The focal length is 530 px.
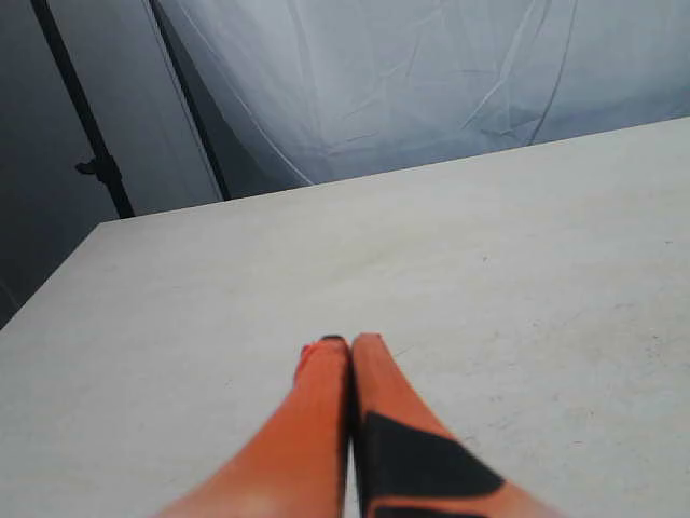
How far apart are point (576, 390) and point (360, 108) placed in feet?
1.738

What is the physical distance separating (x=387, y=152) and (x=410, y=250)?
0.988ft

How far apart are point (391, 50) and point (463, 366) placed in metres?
0.495

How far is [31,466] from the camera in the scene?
0.384 meters

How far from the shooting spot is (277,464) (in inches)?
2.75

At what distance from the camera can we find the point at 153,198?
3.483 feet

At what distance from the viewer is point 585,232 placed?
504 mm

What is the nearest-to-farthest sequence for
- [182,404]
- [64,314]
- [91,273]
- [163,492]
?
[163,492], [182,404], [64,314], [91,273]

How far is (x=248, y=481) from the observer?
0.216ft

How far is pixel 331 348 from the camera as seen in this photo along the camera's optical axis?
10.8 cm

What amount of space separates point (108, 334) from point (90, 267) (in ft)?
0.579

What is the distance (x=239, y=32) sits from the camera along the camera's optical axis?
73.8cm

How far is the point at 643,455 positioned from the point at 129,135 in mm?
959

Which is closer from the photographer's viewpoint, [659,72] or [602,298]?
[602,298]

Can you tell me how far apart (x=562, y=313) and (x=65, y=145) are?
40.61 inches

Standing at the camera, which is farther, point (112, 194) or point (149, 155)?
point (149, 155)

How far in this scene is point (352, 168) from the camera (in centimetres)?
82.4

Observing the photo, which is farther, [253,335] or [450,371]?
[253,335]

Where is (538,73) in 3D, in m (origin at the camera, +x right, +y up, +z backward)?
(0.271, 0.224, -0.743)

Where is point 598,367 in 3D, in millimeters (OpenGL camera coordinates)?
(172, -89, -361)

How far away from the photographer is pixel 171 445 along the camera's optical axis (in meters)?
0.377

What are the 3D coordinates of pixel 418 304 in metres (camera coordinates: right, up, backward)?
(0.066, -0.060, -0.459)

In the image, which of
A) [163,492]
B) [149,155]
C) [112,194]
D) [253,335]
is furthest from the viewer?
[149,155]
